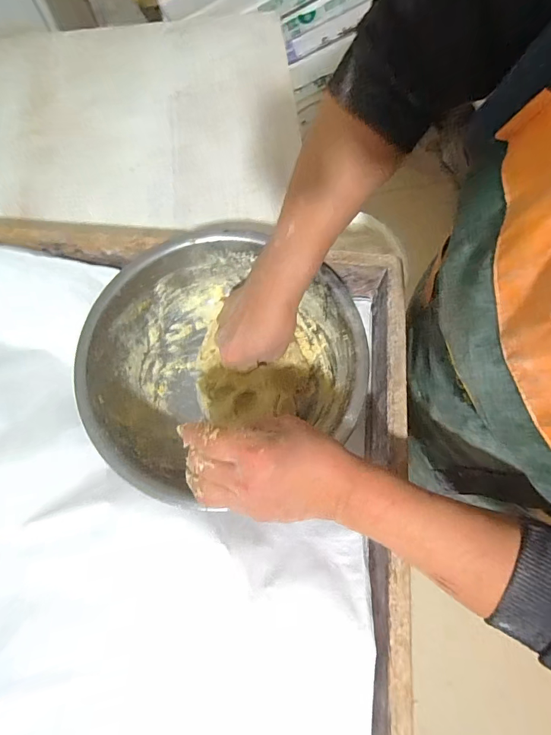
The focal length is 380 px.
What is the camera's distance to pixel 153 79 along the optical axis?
580 millimetres

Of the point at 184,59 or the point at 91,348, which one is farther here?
the point at 184,59

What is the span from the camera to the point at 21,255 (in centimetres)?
40.7

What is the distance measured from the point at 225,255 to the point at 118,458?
0.227 m

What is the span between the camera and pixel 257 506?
0.269m

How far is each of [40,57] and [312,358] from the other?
25.32 inches

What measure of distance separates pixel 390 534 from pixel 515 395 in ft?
0.423

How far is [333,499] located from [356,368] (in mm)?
122

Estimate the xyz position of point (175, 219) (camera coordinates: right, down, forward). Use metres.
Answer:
(-0.132, -0.196, 0.501)

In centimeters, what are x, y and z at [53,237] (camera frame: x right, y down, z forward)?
(-24.2, -14.2, 41.4)

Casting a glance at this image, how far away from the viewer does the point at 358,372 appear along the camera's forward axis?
1.116ft

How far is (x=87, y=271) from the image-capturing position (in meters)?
0.422

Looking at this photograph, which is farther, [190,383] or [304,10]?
[304,10]

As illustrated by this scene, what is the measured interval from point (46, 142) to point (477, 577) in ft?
2.322

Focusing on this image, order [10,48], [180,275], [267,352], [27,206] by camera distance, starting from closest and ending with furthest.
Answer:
[267,352] < [180,275] < [27,206] < [10,48]

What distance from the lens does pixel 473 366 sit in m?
0.223

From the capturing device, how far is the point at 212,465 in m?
0.273

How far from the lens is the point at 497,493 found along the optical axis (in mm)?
368

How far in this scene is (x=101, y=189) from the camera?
1.711 feet

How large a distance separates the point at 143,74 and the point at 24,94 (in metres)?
0.178

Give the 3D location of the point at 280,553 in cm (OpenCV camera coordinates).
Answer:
(0.5, 17.1, 34.7)

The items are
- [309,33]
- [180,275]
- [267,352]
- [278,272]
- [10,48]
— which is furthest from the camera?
[309,33]

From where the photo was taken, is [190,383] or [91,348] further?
[190,383]
